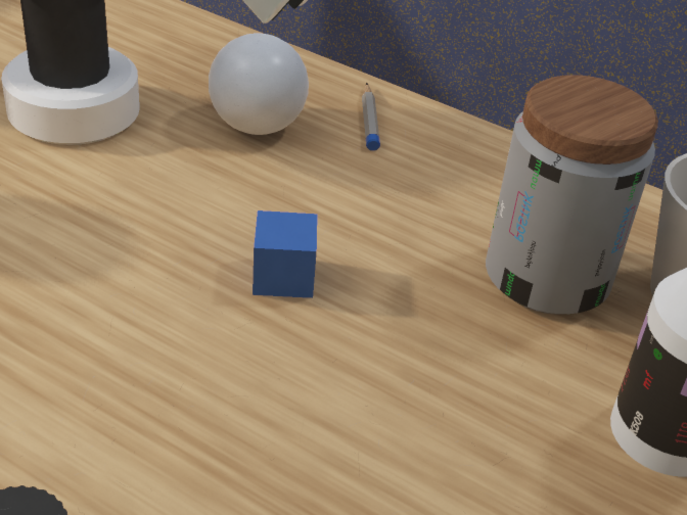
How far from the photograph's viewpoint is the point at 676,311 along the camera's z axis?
18.57 inches

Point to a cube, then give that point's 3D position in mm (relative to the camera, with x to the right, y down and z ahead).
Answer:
(284, 254), at (-33, -1, 579)

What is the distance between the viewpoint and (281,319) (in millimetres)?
584

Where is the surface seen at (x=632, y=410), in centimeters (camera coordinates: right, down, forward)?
(14.6, 7.7, 51.2)

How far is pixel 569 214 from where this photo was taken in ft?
1.811

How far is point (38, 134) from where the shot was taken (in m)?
0.696

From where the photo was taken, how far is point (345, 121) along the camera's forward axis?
0.756 m

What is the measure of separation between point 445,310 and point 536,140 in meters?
0.117

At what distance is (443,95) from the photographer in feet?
3.893

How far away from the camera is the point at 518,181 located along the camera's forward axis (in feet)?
1.852

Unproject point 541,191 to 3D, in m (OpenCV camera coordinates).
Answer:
(0.108, -0.036, 0.553)

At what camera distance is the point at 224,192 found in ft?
2.213

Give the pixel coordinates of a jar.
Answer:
(570, 193)

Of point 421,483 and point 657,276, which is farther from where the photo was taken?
point 657,276

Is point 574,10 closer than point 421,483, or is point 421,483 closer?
point 421,483

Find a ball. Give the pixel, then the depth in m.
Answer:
(258,84), 0.683 m

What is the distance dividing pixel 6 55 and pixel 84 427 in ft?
1.278

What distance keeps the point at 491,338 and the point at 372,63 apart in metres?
0.696

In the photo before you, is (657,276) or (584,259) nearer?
(584,259)

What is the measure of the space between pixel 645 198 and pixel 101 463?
16.37 inches
